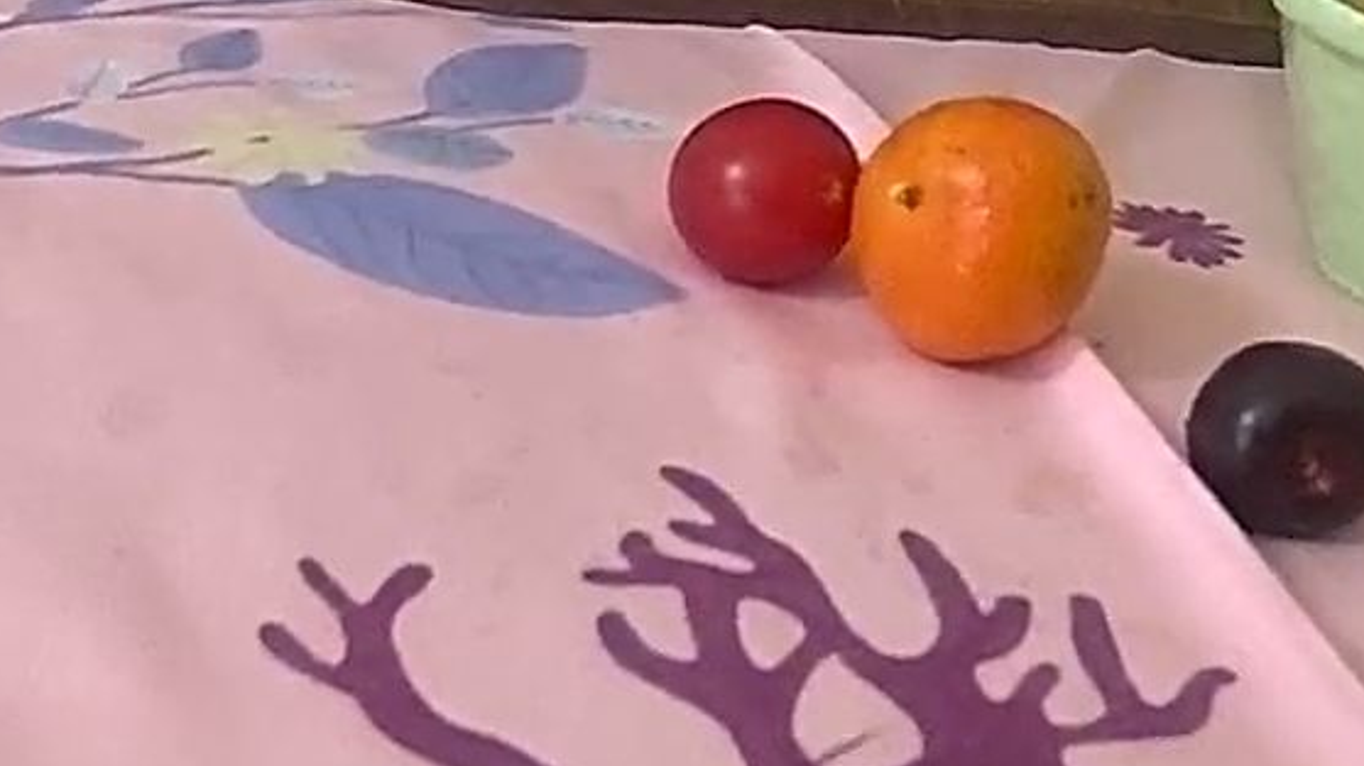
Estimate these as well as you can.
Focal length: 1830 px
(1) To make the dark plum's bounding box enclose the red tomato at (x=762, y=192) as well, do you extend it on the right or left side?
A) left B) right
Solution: A
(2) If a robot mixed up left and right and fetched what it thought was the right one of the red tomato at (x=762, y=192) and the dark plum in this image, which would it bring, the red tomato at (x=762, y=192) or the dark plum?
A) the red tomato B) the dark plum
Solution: A
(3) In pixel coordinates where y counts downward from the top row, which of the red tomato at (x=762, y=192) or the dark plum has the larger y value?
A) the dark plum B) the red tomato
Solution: A
